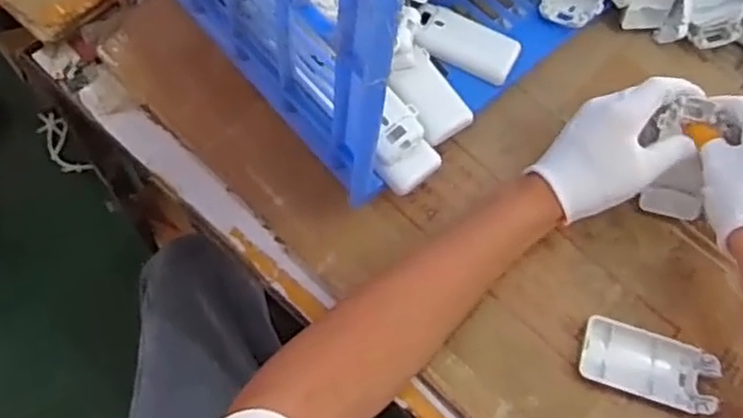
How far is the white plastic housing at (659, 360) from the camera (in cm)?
51.4
